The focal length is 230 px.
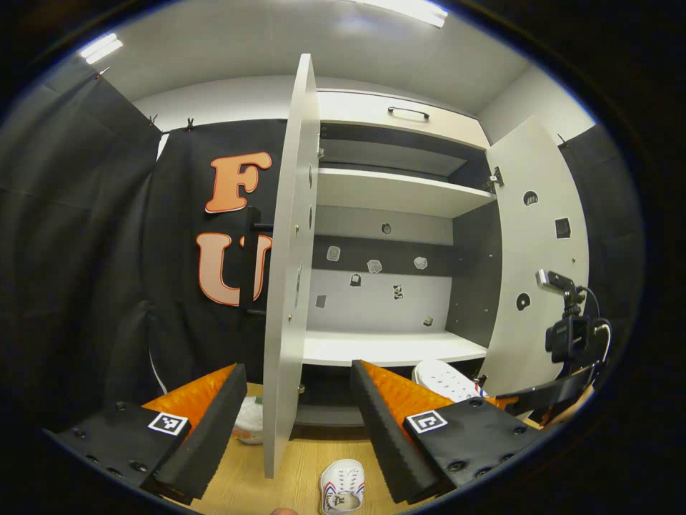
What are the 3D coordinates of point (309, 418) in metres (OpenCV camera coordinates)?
(-0.061, 0.469, 0.449)

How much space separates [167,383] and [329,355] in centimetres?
83.1

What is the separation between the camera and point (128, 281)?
0.592 meters

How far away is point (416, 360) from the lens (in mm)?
478

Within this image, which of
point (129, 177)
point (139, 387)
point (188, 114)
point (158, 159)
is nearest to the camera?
point (139, 387)

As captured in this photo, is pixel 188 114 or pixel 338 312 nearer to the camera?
pixel 338 312

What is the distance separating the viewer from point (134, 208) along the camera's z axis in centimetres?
65.9

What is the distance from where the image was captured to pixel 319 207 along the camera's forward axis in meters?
0.774

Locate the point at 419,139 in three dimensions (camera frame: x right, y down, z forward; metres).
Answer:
(0.253, -0.400, 0.584)

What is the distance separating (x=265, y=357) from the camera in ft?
0.609

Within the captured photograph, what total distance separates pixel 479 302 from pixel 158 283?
1.198 m

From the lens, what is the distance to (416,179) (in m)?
0.544

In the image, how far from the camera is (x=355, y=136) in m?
0.606

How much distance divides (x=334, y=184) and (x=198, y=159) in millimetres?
779

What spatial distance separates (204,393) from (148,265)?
96.1 cm

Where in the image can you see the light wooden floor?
(298, 458)

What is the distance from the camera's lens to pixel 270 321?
19.0cm

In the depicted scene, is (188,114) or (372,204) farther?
(188,114)
